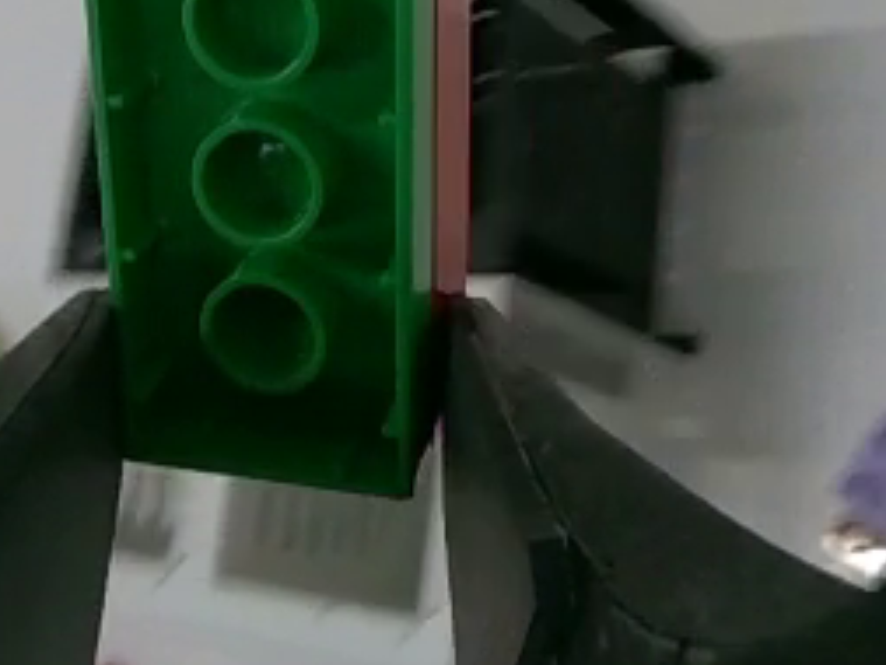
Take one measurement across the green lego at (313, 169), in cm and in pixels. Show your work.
Actual span ~ 3.1 cm
Endpoints: (103, 169), (428, 169)
Apparent span = 428 - 103 = 325 px
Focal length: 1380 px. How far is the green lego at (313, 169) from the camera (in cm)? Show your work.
Depth = focal length * actual span / apparent span = 1380 * 3.1 / 325 = 13.2 cm
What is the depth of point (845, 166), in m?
0.458
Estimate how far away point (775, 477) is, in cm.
44.0
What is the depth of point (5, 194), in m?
0.742
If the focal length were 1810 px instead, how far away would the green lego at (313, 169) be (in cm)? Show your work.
Depth = focal length * actual span / apparent span = 1810 * 3.1 / 325 = 17.3 cm
